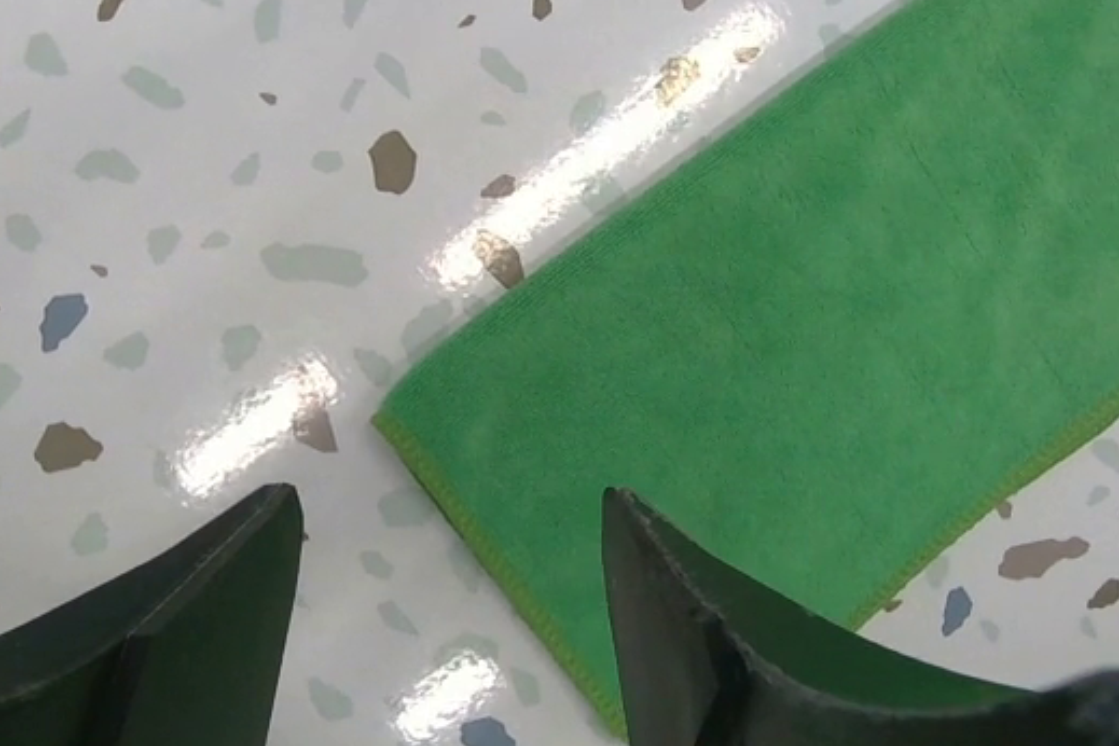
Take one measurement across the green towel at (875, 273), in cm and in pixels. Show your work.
Actual size ≈ 14.5 cm
Edges: (757, 113), (1028, 481)
Size in the image = sqrt((1028 - 757)^2 + (481 - 113)^2) = 457 px
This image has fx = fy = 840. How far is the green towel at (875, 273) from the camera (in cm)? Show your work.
Depth = focal length * actual size / size in the image = 840 * 14.5 / 457 = 26.7 cm
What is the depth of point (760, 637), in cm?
8.3
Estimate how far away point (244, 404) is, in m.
0.254
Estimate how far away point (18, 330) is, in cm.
25.0
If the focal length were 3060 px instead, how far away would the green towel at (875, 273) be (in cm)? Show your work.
Depth = focal length * actual size / size in the image = 3060 * 14.5 / 457 = 97.1 cm
